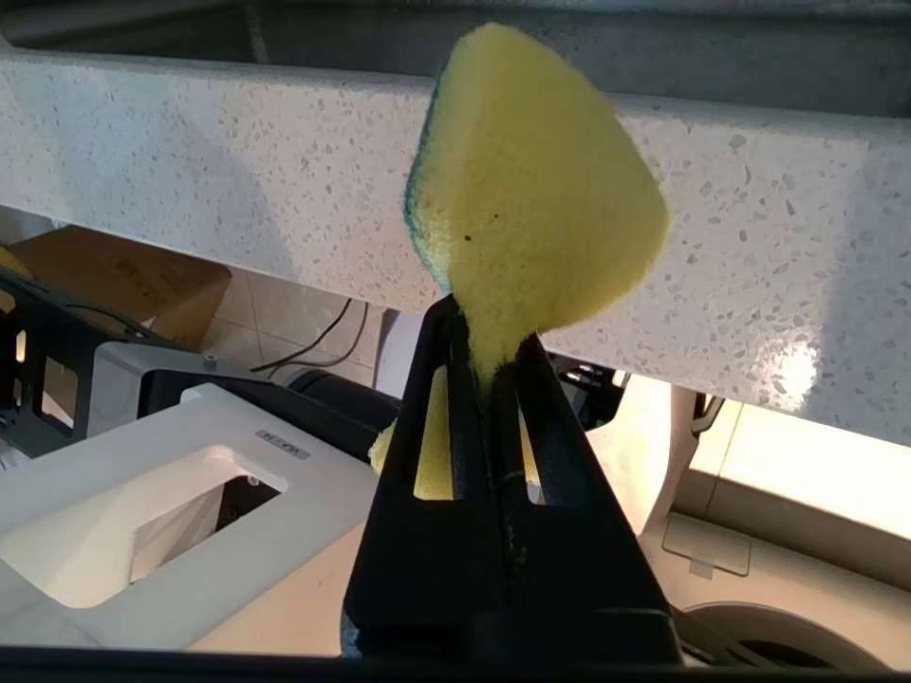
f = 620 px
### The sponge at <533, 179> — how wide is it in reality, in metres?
0.054 m

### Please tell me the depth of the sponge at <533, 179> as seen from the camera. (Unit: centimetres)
12.7 cm

